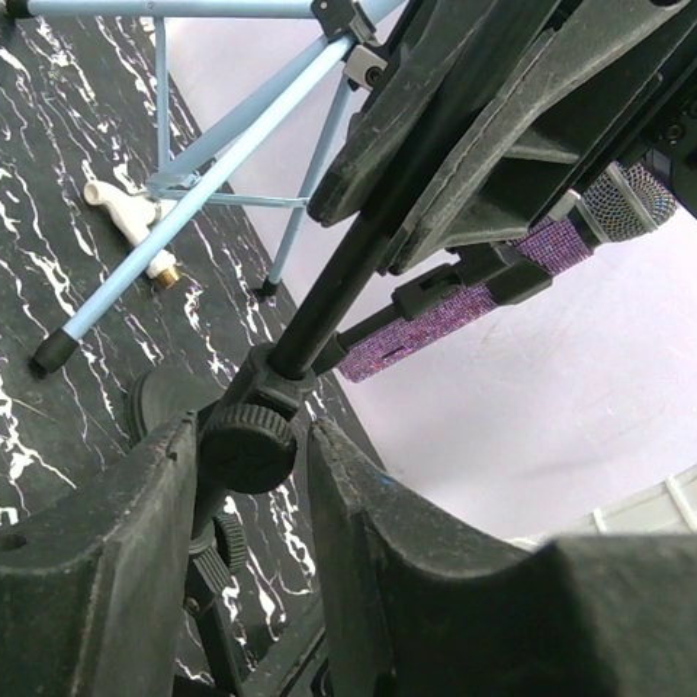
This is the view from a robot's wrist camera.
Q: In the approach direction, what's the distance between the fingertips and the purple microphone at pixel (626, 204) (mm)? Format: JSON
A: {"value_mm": 199}
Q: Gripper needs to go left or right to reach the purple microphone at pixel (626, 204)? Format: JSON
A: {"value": "right"}
